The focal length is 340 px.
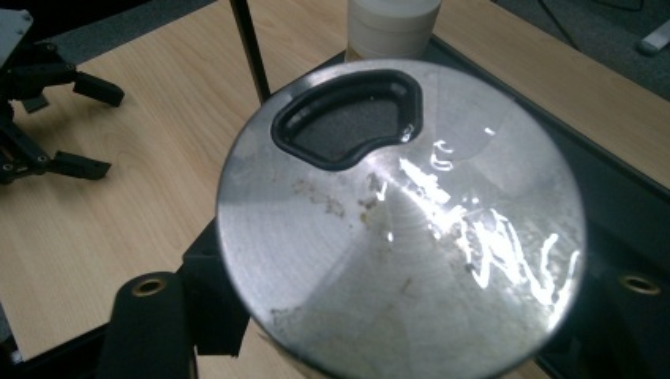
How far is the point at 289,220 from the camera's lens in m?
0.07

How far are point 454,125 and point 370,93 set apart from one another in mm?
22

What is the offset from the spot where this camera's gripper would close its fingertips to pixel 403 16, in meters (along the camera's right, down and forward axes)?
(0.031, -0.107, 0.086)

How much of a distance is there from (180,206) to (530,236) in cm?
29.0

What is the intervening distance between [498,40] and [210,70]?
338mm

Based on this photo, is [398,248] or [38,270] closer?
[398,248]

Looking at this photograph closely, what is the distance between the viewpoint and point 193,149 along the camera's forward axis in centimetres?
33.0

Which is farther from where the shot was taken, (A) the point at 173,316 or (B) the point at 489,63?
(B) the point at 489,63

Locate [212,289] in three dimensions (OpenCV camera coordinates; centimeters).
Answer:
(-2.6, 2.2, 7.4)

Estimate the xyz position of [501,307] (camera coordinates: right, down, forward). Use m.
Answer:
(0.031, 0.022, 0.063)

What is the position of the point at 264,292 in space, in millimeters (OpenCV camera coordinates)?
(-13, 20, 65)

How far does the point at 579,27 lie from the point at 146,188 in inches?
75.69

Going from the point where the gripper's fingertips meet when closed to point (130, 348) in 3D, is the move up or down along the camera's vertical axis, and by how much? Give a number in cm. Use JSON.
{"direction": "down", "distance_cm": 1.9}

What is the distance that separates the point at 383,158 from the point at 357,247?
0.02m

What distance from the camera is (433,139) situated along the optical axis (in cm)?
7.9

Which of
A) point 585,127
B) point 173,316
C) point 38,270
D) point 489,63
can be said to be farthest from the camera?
point 489,63

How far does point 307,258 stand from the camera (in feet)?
0.22

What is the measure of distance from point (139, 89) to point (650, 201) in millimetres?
503

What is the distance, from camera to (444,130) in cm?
8.0

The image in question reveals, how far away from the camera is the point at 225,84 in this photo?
371 mm

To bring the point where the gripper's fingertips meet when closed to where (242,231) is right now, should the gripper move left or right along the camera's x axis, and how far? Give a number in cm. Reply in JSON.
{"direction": "left", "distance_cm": 2.8}

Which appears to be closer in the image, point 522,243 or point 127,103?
point 522,243

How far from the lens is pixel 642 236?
27.9 centimetres

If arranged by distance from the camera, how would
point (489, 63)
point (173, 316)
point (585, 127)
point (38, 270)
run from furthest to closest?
point (489, 63) → point (585, 127) → point (38, 270) → point (173, 316)

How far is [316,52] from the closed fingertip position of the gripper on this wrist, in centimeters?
32.8

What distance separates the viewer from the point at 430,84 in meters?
0.09

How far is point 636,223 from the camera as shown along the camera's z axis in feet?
0.94
